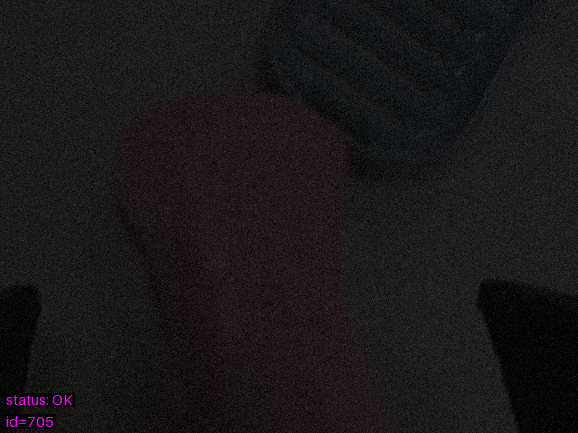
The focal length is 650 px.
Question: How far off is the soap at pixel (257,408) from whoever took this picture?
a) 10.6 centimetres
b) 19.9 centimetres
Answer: a) 10.6 centimetres

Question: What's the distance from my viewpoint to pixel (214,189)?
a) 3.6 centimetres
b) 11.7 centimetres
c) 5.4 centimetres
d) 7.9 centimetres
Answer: b) 11.7 centimetres

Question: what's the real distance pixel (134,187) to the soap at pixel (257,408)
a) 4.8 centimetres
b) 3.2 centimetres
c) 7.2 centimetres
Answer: a) 4.8 centimetres

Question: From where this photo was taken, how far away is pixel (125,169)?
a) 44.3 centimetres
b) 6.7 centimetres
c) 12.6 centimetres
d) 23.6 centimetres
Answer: c) 12.6 centimetres

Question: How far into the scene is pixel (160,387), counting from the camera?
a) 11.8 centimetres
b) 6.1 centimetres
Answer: a) 11.8 centimetres

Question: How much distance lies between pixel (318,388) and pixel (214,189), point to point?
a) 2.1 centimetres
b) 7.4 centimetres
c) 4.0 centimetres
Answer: c) 4.0 centimetres

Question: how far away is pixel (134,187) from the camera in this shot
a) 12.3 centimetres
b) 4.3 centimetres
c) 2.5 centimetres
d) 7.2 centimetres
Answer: a) 12.3 centimetres

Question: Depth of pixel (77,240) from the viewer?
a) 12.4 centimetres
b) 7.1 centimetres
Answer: a) 12.4 centimetres

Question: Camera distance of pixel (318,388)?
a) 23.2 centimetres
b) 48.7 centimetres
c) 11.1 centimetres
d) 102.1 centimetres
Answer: c) 11.1 centimetres

